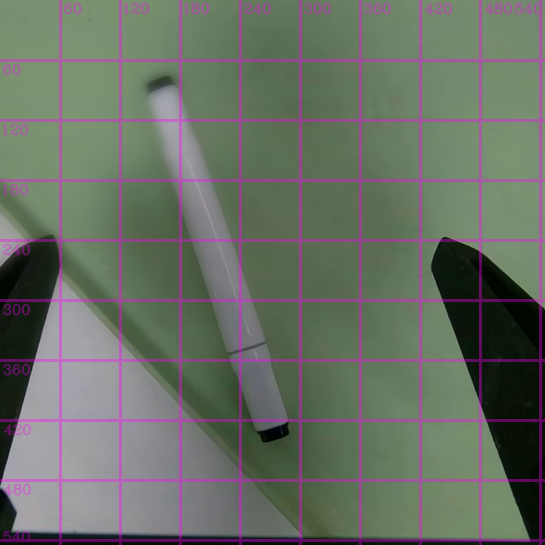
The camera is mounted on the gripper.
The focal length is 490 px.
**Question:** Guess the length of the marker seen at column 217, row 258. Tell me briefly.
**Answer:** Maybe 15.3 cm.

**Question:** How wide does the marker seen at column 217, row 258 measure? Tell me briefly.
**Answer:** It measures about 1.6 cm.

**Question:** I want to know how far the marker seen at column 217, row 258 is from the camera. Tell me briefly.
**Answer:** Maybe 19.5 cm.

